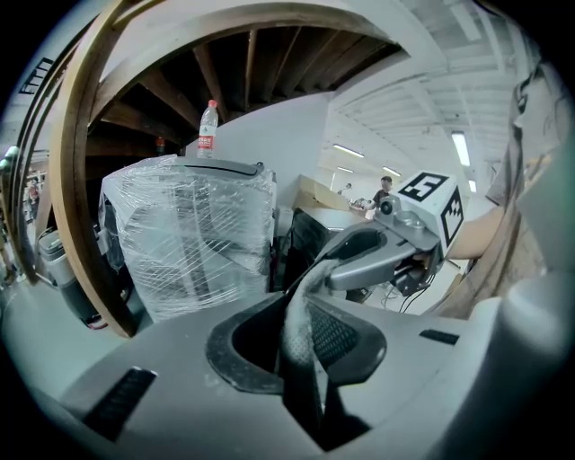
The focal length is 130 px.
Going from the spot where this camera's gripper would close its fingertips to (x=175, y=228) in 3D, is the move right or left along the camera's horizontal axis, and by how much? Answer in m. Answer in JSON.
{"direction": "left", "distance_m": 0.364}

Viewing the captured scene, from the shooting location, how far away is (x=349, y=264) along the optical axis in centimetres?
13.5

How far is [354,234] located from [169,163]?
0.51 m

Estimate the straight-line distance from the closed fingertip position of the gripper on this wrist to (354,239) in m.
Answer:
0.11

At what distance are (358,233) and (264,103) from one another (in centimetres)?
189.7

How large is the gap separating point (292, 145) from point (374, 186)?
177.71 inches

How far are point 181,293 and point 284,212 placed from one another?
125.8 cm

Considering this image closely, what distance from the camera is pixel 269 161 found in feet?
5.45

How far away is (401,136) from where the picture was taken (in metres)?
2.17

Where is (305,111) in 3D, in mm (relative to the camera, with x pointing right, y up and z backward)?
(221, 1593, -1502)

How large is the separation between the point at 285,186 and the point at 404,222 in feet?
6.11

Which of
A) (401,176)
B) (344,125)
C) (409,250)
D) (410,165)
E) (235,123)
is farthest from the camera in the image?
(401,176)

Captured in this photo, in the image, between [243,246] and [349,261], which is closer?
[349,261]

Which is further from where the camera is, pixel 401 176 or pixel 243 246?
pixel 401 176

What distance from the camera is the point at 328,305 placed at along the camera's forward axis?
0.08m

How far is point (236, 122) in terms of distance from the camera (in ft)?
4.30

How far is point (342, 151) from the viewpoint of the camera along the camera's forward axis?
161.71 inches

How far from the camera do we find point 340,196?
168.6 cm

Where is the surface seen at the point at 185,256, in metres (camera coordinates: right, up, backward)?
(-0.355, -0.095, -0.392)

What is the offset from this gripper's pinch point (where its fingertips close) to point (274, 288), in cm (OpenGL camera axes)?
(-15.3, -52.5, -112.0)

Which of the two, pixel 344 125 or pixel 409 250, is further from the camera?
pixel 344 125

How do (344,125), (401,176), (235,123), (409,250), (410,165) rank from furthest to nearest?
(401,176) > (410,165) > (344,125) > (235,123) > (409,250)

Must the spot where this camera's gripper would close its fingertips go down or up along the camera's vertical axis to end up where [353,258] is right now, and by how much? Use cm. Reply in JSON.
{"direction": "up", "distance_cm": 2.0}

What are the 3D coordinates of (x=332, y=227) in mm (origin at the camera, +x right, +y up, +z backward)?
(217, 5, -664)

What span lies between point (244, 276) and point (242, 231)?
0.20 metres

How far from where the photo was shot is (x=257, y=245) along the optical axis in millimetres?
543

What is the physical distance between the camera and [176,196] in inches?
12.89
